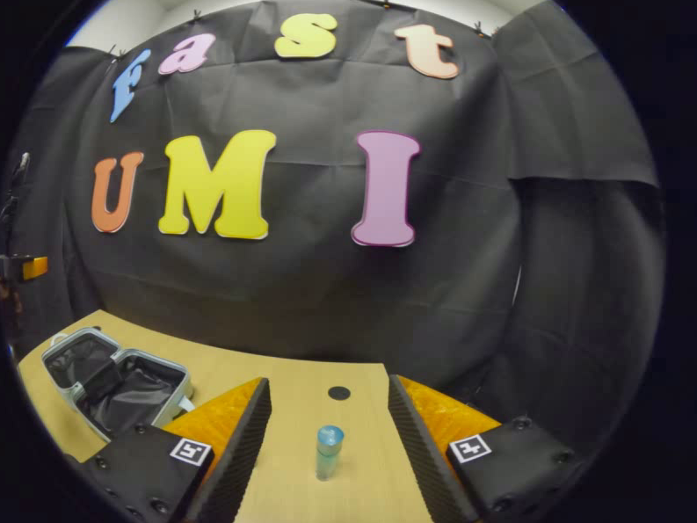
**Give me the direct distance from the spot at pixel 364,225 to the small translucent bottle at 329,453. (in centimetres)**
Straight line: 58.3 cm.

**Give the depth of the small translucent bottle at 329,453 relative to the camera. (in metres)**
I'd say 0.312 m.

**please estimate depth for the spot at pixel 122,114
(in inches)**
The depth is 25.8 in.

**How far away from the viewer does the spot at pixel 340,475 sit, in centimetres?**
36.4 cm or so.

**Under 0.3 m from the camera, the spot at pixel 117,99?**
nope

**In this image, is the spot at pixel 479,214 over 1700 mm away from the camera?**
nope

